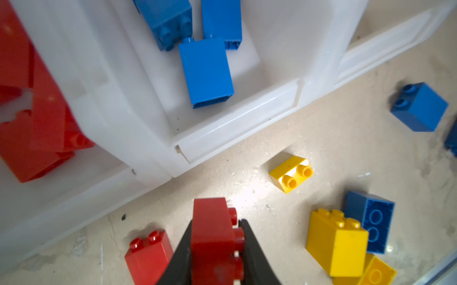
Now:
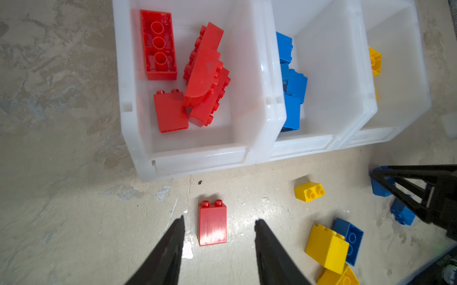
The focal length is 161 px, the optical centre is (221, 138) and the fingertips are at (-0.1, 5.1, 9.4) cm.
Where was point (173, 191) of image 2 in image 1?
[92, 239]
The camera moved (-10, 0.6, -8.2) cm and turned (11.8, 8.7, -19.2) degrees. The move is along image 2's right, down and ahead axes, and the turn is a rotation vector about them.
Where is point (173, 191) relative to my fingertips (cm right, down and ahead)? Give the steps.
Match in image 1: (92, 239)
Lens distortion: small
With the camera's turn undone = (92, 239) rotated by (-11.8, -8.7, 19.2) degrees = (-25, 243)
Disparity in x = -25 - 173 = -198 px
Pixels from centre = -25 - 221 = -246 px
Depth = (focal length * move right - pixels from centre * move ahead) / disparity = (161 * (-10) - (-246) * (-8.2)) / (-198) = (-1610 - 2017.2) / (-198) = -3627.2 / (-198) = 18.3 cm
Right of the camera ≈ -5.5 cm
Down from the camera ≈ 5.7 cm
From the fingertips = (right, down, depth) - fingertips = (-5.5, 5.7, 18.3) - (-0.1, 5.1, 9.4) = (-5.4, 0.6, 8.9) cm
Would closing now pinch that exact spot? no
